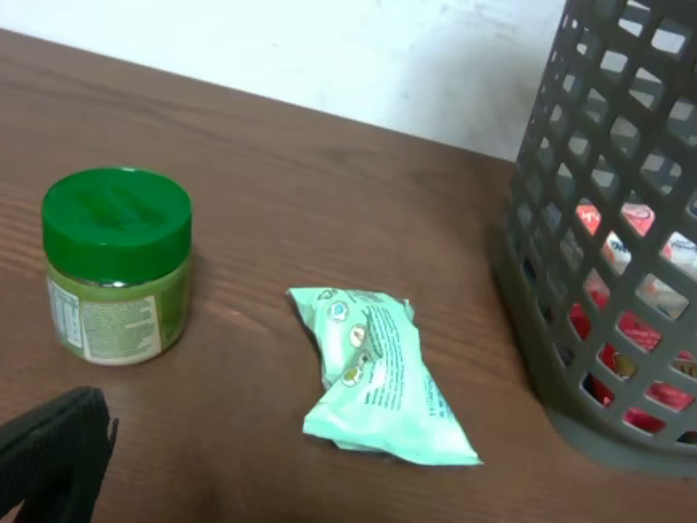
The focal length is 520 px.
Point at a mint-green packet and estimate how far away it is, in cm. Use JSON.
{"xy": [375, 370], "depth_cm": 24.7}
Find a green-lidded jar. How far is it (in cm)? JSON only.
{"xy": [116, 263], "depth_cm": 22.9}
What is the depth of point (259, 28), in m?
0.560
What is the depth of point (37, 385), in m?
0.250
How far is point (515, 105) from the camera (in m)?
0.588
